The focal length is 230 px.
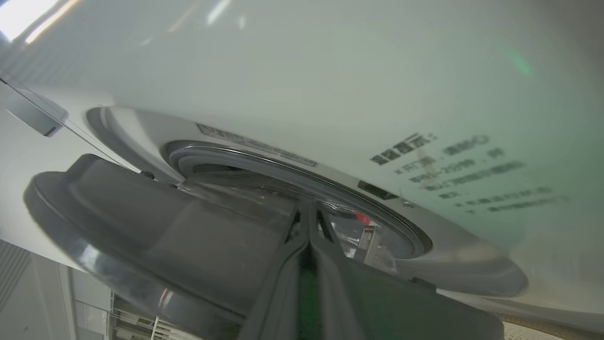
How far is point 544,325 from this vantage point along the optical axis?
27.3 centimetres

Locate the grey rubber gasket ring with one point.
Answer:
[264, 161]
